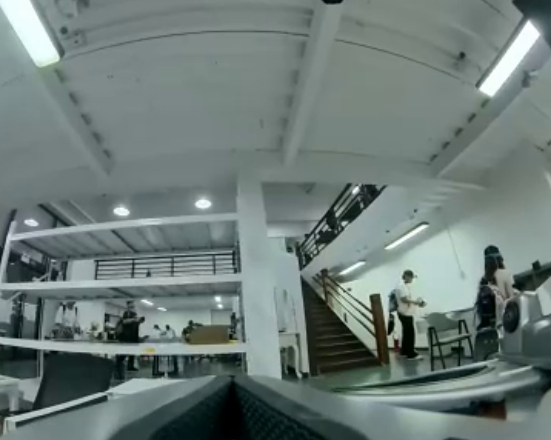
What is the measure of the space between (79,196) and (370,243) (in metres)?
5.19

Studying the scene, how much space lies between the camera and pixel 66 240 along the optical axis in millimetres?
1397

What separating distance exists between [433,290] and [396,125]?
317.7 cm

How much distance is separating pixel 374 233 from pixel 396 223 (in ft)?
1.56

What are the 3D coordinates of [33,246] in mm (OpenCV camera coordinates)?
(-2076, 136, 1346)

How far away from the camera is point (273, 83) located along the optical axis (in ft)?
5.96

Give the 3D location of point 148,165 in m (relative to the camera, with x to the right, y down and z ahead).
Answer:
(-1.297, -0.619, 2.211)

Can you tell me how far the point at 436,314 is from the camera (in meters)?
2.69

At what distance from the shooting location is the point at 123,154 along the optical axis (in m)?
2.10

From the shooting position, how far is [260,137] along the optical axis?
2.32 m

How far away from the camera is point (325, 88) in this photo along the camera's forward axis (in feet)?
6.23

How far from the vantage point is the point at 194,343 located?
1163 mm

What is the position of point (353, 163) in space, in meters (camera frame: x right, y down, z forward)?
(0.876, -0.640, 2.652)

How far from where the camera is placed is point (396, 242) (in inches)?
180.57

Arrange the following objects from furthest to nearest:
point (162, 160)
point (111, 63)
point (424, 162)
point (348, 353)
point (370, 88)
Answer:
1. point (348, 353)
2. point (424, 162)
3. point (162, 160)
4. point (370, 88)
5. point (111, 63)

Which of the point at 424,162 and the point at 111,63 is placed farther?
the point at 424,162

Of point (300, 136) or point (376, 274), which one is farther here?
point (376, 274)

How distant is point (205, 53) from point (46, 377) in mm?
2313

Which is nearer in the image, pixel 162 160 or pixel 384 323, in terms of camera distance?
pixel 162 160

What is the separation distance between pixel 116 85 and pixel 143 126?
478 millimetres

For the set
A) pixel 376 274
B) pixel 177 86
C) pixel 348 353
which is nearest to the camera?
pixel 177 86

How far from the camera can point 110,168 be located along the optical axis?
2.09 m

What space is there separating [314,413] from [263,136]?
2.42m
